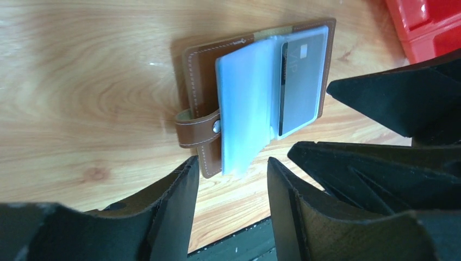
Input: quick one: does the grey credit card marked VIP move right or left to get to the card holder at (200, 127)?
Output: left
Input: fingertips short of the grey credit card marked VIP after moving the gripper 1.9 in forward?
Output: yes
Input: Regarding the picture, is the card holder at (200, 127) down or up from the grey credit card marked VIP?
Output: down
